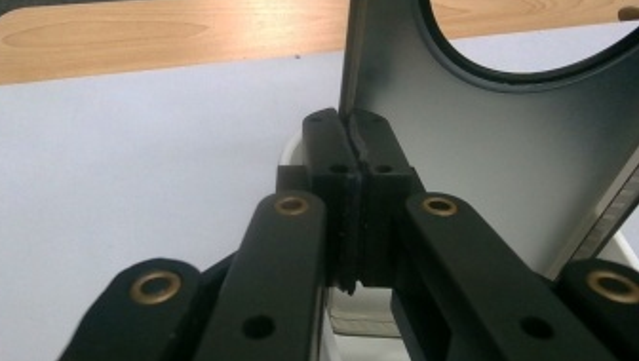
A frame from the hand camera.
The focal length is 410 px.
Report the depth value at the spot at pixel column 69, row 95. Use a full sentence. From the lens, the spot at pixel column 69, row 95 is about 9.4 inches away.
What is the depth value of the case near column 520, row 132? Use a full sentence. The case near column 520, row 132 appears at a camera distance of 5.2 inches.
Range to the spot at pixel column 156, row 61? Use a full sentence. By my estimate, the spot at pixel column 156, row 61 is 11.4 inches from the camera.
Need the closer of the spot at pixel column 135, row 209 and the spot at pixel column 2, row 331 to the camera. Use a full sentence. Between the spot at pixel column 135, row 209 and the spot at pixel column 2, row 331, the one closer to the camera is the spot at pixel column 2, row 331.
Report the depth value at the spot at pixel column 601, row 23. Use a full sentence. The range from the camera to the spot at pixel column 601, row 23 is 15.1 inches.
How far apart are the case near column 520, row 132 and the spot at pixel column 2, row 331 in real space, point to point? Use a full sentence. The direct distance between the case near column 520, row 132 and the spot at pixel column 2, row 331 works out to 8.5 inches.
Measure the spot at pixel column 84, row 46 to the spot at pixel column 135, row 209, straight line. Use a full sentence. The 3D distance between the spot at pixel column 84, row 46 and the spot at pixel column 135, row 209 comes to 6.1 inches.
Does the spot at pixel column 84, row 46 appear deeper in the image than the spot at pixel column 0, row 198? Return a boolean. true
